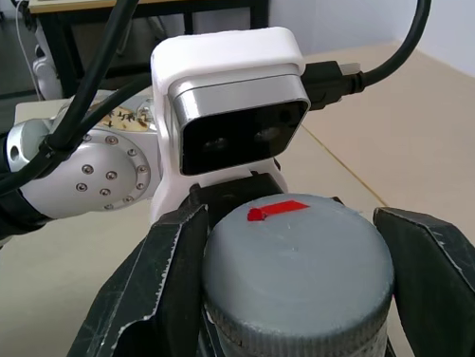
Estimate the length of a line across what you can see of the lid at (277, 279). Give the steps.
True size ≈ 4.4 cm
Edges: (203, 279), (392, 279)
Apparent size = 392 - 203 = 189 px
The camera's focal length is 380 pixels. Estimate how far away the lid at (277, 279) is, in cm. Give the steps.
Depth = focal length × true size / apparent size = 380 × 4.4 / 189 = 8.8 cm
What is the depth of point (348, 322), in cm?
7.7
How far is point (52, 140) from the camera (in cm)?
14.0
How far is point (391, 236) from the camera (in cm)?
9.6
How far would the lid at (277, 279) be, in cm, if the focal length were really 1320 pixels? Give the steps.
Depth = focal length × true size / apparent size = 1320 × 4.4 / 189 = 30.7 cm
